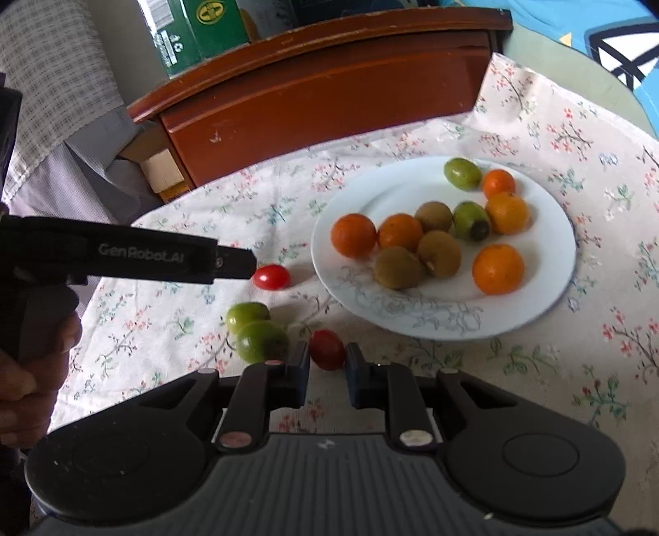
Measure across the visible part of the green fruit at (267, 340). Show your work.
Physical size ≈ 3.2 cm
Edge pixels: (236, 343), (288, 339)
Size in pixels = √((288 − 236)² + (343 − 339)²) = 52 px
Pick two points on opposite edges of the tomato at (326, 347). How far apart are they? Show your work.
Physical size ≈ 2.0 cm
Edge pixels: (323, 329), (331, 370)
Size in pixels = √((331 − 323)² + (370 − 329)²) = 42 px
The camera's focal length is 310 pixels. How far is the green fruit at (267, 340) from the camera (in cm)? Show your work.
Distance from the camera = focal length × physical size ÷ size in pixels = 310 × 3.2 ÷ 52 = 19.1 cm
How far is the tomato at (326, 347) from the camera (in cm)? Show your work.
Distance from the camera = focal length × physical size ÷ size in pixels = 310 × 2.0 ÷ 42 = 14.8 cm
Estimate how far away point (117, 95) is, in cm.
48.2
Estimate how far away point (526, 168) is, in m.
0.248
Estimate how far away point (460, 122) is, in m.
0.333
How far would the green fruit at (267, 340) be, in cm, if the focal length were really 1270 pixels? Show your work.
Distance from the camera = focal length × physical size ÷ size in pixels = 1270 × 3.2 ÷ 52 = 78.2 cm
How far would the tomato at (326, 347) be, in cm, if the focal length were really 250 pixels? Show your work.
Distance from the camera = focal length × physical size ÷ size in pixels = 250 × 2.0 ÷ 42 = 11.9 cm
